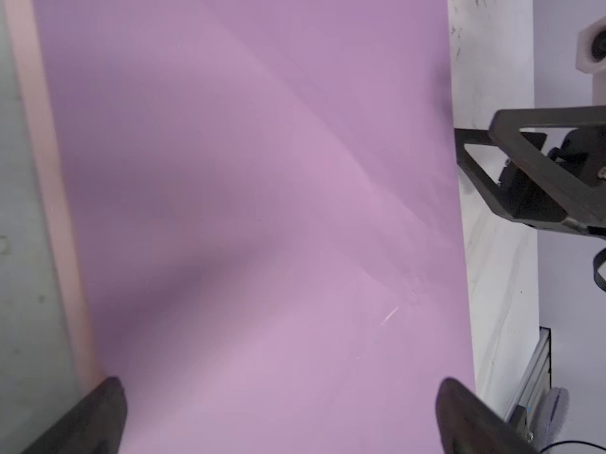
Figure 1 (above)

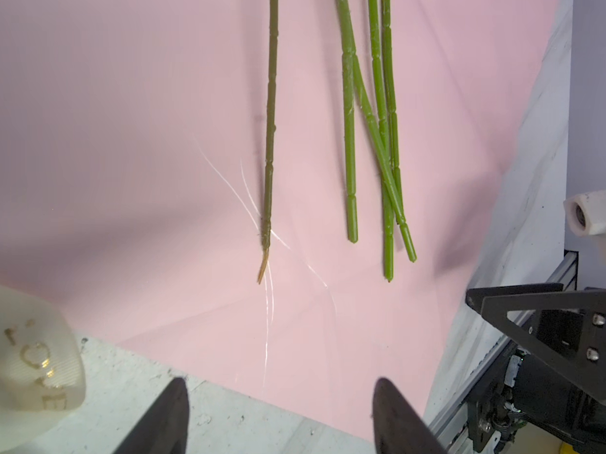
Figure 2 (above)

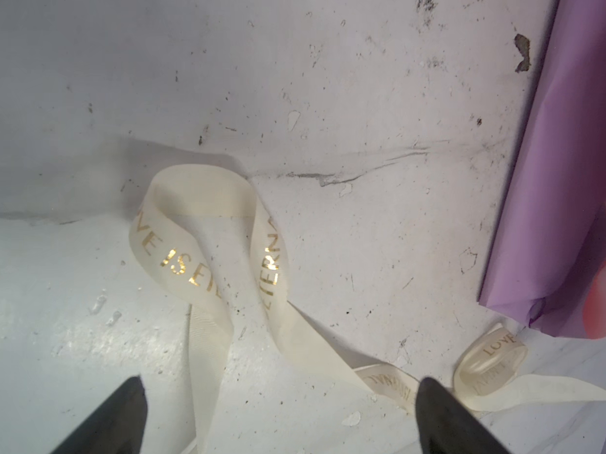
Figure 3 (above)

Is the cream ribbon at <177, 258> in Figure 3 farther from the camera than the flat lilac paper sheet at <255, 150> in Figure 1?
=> yes
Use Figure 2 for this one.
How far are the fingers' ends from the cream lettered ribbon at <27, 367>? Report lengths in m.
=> 0.088
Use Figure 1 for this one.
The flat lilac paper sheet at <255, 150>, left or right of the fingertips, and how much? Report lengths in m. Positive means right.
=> -0.010
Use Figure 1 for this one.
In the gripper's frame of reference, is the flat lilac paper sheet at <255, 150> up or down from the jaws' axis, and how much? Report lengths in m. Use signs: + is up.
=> +0.048
